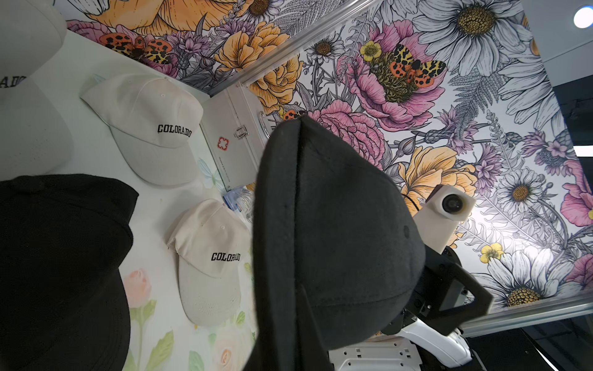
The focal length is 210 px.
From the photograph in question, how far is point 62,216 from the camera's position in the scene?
0.182 meters

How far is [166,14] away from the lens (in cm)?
43.0

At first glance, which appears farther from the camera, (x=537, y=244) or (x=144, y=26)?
(x=537, y=244)

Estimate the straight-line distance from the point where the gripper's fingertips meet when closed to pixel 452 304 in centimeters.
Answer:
16.7

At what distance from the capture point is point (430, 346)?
40.3cm

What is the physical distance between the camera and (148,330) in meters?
0.301

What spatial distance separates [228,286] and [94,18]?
1.824 feet

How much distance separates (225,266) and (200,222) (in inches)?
4.01

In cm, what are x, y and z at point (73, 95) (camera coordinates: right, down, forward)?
(-34.3, -12.3, 32.8)

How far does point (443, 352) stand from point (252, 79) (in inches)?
34.22

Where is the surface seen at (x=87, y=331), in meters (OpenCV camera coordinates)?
(-0.218, 0.153, 0.223)

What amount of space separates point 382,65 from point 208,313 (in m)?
0.791

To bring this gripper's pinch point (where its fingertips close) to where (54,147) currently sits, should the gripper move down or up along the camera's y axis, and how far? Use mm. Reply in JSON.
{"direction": "up", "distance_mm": 90}

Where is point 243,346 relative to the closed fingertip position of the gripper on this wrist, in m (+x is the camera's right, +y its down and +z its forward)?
(-0.101, 0.287, 0.355)

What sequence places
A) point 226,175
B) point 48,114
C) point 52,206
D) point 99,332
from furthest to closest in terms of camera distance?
point 226,175 > point 48,114 > point 99,332 > point 52,206

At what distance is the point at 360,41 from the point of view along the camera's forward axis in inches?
26.78

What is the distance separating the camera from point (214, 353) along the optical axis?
1.251 feet

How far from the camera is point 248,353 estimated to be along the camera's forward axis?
1.491ft

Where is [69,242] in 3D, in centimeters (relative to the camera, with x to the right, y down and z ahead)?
(-19.3, 5.2, 18.2)

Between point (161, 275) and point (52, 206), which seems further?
point (161, 275)

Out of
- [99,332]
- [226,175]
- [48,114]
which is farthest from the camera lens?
[226,175]

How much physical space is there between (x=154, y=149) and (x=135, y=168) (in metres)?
0.053

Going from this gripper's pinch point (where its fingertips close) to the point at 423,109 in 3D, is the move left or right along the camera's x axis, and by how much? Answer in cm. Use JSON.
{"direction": "right", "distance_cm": 42.3}

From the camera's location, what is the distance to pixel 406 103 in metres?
0.667

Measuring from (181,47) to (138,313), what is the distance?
55.1 centimetres

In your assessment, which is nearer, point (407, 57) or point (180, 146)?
point (180, 146)

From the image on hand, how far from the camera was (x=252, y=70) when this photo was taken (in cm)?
74.3
